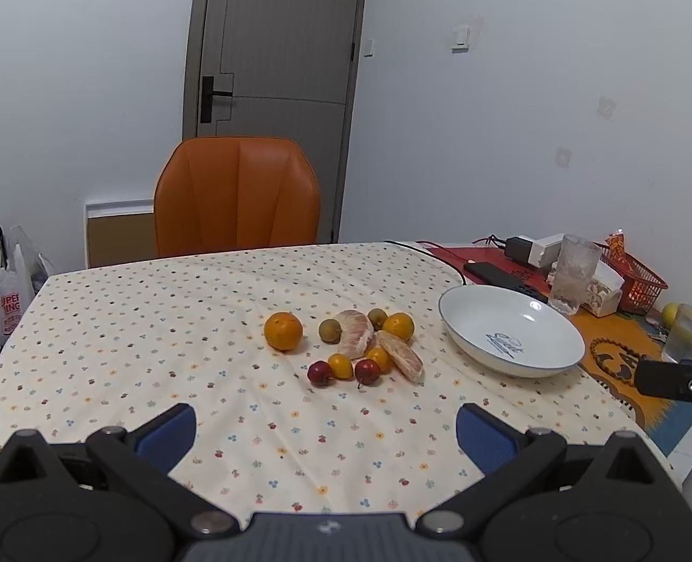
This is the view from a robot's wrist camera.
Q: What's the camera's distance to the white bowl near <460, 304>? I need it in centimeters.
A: 53
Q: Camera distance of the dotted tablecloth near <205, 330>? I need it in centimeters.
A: 44
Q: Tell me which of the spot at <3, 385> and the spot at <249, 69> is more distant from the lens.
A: spot at <249, 69>
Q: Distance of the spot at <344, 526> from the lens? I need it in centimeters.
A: 6
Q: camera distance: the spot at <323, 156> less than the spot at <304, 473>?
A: No
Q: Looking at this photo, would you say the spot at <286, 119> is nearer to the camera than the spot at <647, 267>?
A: No
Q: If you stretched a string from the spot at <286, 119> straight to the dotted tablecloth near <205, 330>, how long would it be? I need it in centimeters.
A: 174
